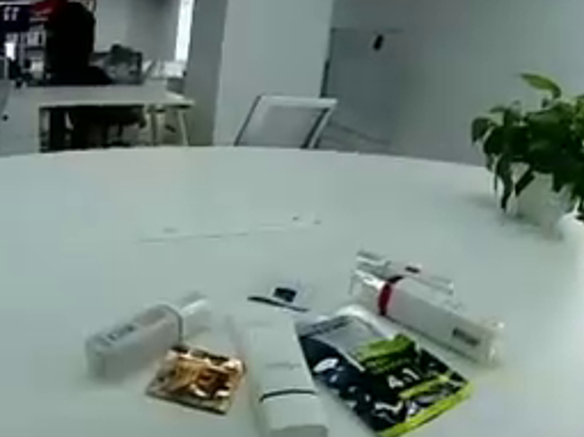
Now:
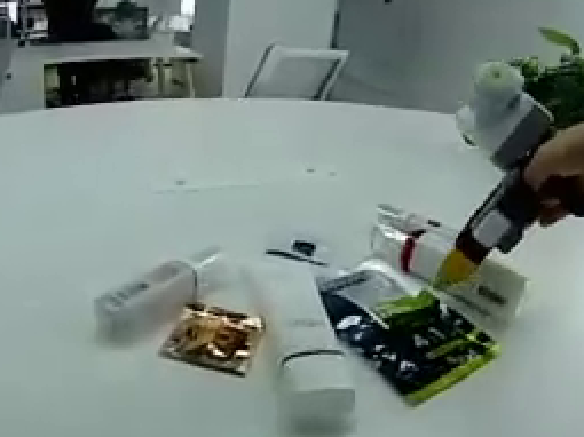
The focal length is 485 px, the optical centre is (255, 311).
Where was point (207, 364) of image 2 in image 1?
[189, 403]
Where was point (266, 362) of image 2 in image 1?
[246, 401]
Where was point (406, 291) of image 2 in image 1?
[383, 335]
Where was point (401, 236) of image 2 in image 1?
[379, 282]
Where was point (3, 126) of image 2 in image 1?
out of view
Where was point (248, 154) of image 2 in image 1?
[235, 203]
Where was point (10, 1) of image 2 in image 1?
[8, 40]
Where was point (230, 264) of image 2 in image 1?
[213, 309]
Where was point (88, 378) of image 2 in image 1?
[76, 413]
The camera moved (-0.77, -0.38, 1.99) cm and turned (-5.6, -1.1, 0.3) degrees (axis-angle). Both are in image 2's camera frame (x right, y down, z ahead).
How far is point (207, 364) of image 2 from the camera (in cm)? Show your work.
Same point in image 1: (189, 403)
Lens distortion: small
With the camera's turn undone = (189, 403) rotated by (5.6, 1.1, -0.3) degrees = (200, 355)
Shift in y = 355 - 364 = -9 px, too small to triangulate
Estimated depth ≈ 33.3 cm
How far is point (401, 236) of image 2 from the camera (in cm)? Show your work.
Same point in image 1: (379, 282)
Lens distortion: too large to triangulate
Estimated depth ≈ 46.9 cm
